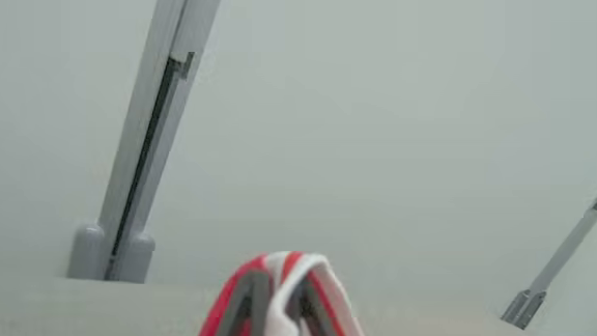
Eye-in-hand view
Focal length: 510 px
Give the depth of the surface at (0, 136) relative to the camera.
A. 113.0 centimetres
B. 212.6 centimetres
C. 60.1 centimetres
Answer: C
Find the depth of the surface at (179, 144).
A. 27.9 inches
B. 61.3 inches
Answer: A
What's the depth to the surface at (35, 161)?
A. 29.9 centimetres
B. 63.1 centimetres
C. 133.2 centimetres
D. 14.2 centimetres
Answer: B
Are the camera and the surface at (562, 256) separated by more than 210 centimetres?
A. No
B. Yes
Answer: A
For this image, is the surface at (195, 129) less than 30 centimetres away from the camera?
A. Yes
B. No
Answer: B
